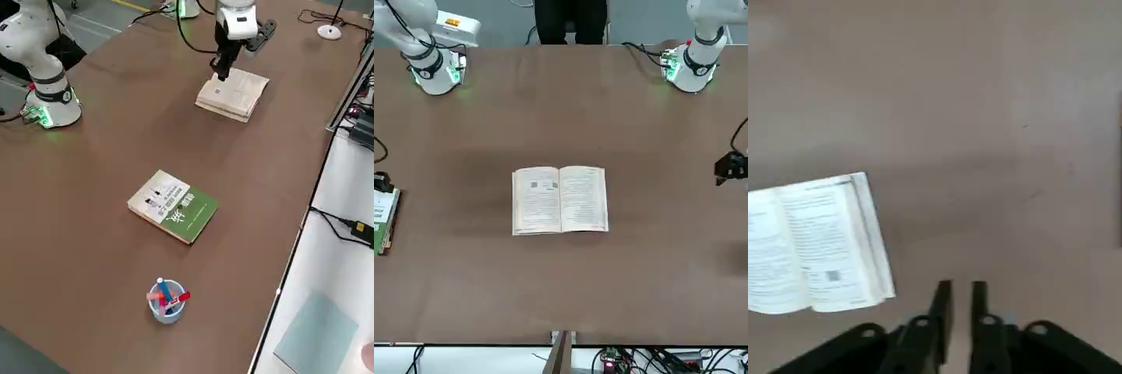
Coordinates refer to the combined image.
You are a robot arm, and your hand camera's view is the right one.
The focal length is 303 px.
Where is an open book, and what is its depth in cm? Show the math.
Pixel: (809, 241)
Edge pixels: (795, 184), (818, 312)
Span in pixels = sqrt((818 - 795)**2 + (312 - 184)**2) = 130 px
True span ~ 24.4 cm
Distance from the camera = focal length * true span / span in pixels = 303 * 24.4 / 130 = 56.9 cm
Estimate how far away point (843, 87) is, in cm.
50.3
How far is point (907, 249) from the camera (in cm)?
54.3
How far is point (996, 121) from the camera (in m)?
0.47
